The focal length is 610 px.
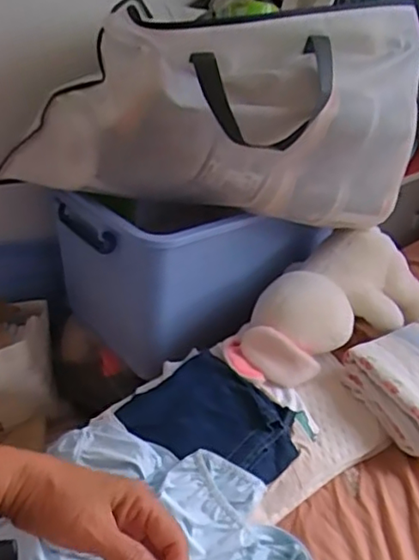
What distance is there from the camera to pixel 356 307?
3.312ft

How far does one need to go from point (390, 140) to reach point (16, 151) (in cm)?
57.9

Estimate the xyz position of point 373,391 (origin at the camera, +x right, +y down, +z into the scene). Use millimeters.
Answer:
(239, 162, 898)

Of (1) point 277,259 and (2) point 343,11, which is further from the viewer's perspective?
(1) point 277,259

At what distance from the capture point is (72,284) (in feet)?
3.907

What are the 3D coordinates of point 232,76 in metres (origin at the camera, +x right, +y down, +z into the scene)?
(0.031, -0.278, 0.847)

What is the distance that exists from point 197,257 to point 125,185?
180 millimetres

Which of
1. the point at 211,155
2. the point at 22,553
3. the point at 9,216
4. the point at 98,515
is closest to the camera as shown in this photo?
the point at 98,515

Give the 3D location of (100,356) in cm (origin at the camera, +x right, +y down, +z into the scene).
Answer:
(-20.3, 14.2, 113.8)

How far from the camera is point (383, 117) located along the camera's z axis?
0.928m

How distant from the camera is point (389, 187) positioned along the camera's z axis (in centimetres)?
98.8

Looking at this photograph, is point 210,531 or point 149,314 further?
point 149,314

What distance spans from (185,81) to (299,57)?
0.570ft

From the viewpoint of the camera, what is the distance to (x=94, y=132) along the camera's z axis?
2.856ft

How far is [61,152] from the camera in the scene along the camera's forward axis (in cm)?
91.5

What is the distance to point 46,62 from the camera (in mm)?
961

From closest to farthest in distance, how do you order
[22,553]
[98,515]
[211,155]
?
1. [98,515]
2. [22,553]
3. [211,155]

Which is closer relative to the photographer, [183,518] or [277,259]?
[183,518]

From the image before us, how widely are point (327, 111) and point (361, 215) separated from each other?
0.205 m

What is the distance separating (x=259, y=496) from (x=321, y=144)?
18.97 inches

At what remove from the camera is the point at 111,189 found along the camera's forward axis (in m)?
0.919

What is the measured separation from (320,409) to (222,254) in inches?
11.73

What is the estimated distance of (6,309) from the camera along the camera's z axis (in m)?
1.154
